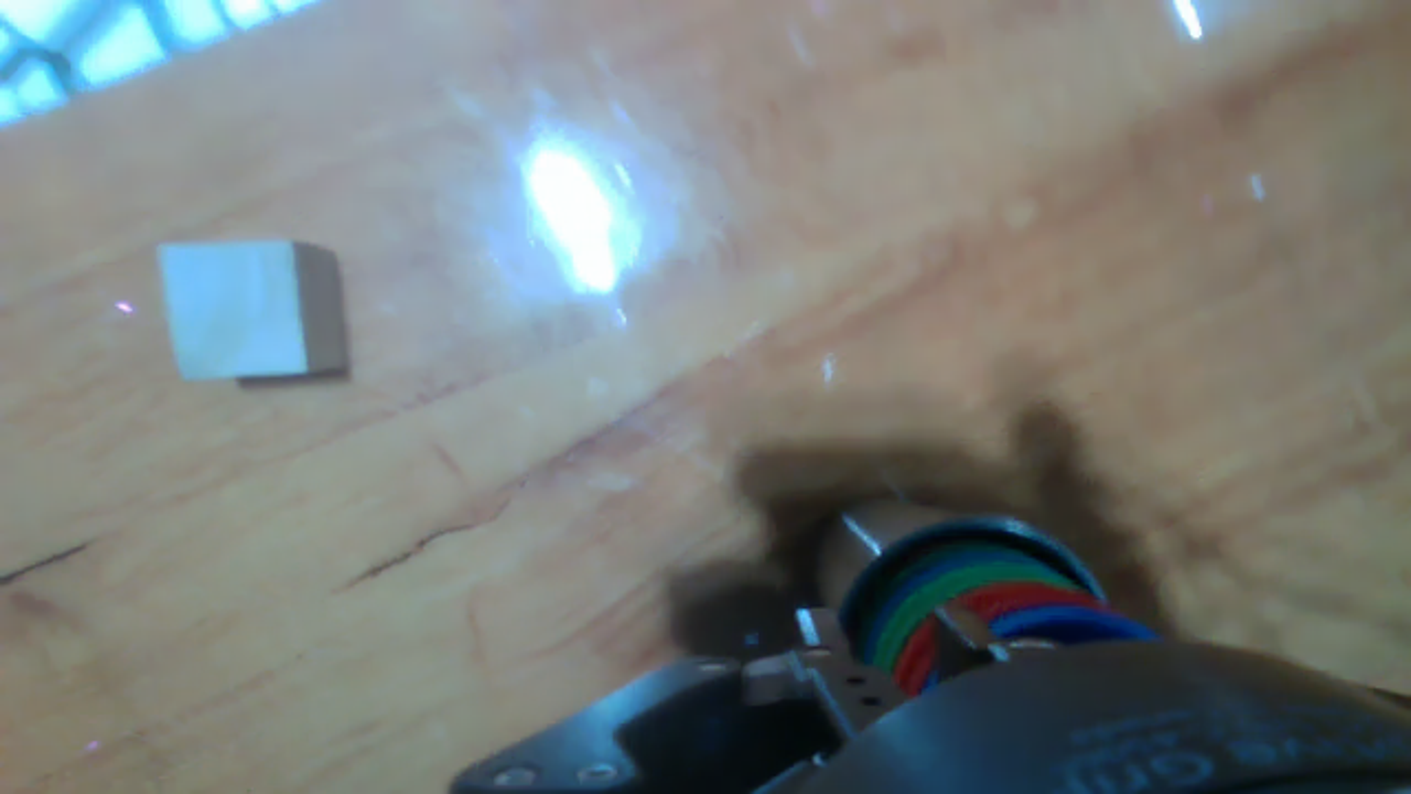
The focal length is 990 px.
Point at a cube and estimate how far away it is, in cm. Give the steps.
Position in the image: (252, 294)
Edges: (168, 312), (340, 304)
Size in pixels = √((340 − 168)² + (312 − 304)²) = 172 px
True size ≈ 6.3 cm
Depth = focal length × true size / size in pixels = 990 × 6.3 / 172 = 36.3 cm
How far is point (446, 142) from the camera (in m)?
0.414
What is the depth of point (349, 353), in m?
0.419
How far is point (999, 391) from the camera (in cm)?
44.1
